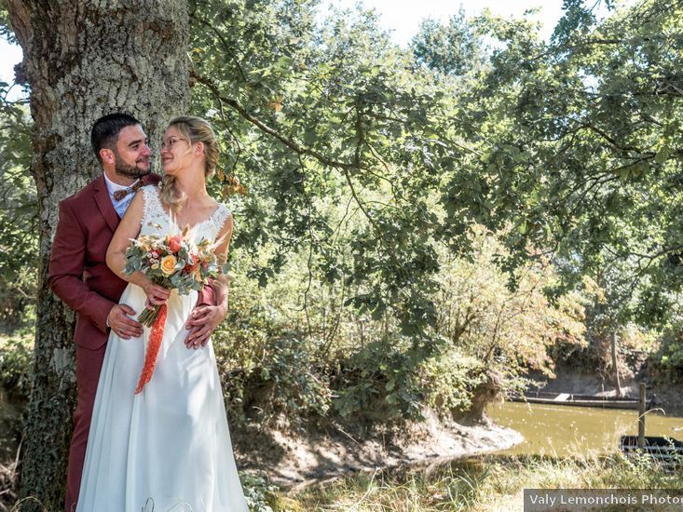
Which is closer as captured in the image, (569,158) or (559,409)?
(569,158)

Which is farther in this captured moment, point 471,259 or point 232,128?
point 232,128

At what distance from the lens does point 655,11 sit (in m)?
10.2

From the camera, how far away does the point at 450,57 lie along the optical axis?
61.6m

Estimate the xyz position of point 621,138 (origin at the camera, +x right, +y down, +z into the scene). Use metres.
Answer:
(3.05, -1.29, 8.25)

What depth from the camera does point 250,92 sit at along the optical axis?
25.8 ft

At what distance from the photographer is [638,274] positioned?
1125 centimetres

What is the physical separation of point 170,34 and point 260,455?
36.1ft

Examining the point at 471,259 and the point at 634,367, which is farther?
the point at 634,367

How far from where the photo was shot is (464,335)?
19.4m

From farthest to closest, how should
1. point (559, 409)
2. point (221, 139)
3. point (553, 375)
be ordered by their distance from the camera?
point (559, 409) → point (553, 375) → point (221, 139)

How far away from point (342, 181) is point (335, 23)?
104 ft

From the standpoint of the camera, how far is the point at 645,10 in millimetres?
10676

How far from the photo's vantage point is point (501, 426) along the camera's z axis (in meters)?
20.6

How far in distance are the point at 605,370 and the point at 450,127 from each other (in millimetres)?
26065

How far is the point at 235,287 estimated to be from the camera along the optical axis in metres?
13.1

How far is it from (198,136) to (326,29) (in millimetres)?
37198

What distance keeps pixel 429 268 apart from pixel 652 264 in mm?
5659

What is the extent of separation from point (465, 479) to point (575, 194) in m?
5.69

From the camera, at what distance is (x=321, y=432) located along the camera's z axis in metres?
15.8

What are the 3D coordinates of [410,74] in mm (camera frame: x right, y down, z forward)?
(846, -2231, 9199)

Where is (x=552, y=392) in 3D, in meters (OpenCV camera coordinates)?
(8.67, 5.63, 31.04)

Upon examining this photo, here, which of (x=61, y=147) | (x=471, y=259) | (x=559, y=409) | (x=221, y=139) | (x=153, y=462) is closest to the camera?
(x=153, y=462)
